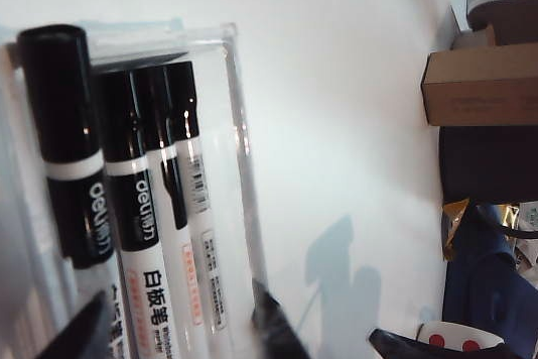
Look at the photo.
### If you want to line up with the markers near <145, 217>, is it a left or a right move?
Left

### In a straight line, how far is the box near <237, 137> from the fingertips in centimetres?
14.6 centimeters

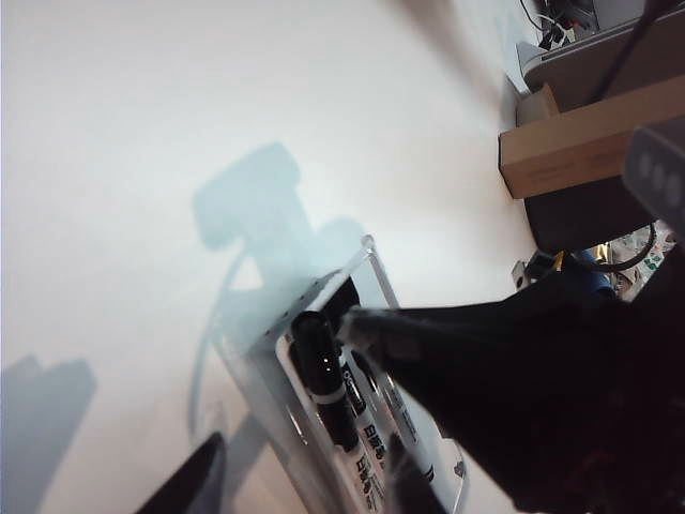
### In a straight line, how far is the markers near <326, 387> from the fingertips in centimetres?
9.4 centimeters

